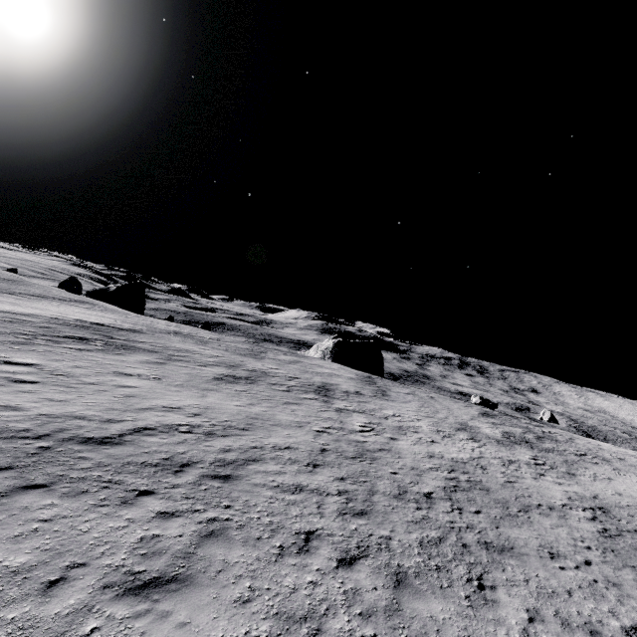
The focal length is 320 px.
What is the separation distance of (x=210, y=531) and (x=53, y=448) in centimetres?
533

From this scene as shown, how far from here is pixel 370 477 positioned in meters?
11.9

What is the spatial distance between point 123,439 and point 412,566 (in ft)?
29.7

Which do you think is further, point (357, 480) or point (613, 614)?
point (357, 480)

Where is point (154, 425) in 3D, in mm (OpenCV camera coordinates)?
(-6096, 3984, 11859)

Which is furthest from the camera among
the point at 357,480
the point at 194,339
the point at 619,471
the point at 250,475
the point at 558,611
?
the point at 194,339

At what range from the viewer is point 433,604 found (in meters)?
6.39

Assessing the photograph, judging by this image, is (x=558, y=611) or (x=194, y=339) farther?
(x=194, y=339)

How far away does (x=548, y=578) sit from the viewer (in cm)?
820

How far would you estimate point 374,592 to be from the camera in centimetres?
634

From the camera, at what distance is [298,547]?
7094mm

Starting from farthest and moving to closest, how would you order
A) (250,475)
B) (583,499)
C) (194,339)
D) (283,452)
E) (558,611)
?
(194,339), (583,499), (283,452), (250,475), (558,611)

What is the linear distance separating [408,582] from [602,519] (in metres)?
12.0

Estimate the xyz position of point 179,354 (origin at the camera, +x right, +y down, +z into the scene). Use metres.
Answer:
(-11.90, 3.11, 27.30)

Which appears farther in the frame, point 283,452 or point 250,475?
point 283,452

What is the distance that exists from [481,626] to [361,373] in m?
39.8

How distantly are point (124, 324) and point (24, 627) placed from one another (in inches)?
1450

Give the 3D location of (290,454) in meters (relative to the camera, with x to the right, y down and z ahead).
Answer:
(-1.09, 5.20, 12.20)

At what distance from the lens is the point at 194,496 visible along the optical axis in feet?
26.6

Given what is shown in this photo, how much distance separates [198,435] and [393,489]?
24.2 feet

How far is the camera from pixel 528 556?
9008mm

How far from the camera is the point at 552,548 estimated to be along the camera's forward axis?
32.1ft

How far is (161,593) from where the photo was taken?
5.21m
